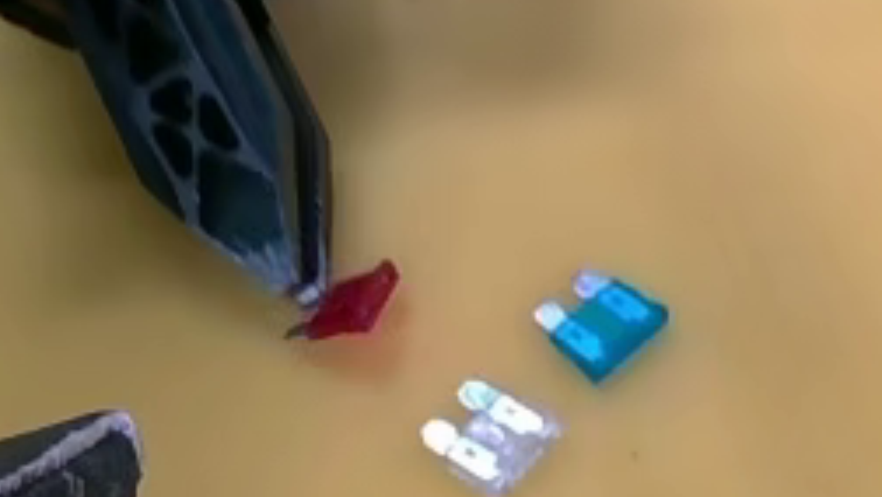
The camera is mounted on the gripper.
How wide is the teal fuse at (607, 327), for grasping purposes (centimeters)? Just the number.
1.5
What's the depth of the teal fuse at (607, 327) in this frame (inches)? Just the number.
9.3
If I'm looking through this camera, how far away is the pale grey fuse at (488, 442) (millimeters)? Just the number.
229
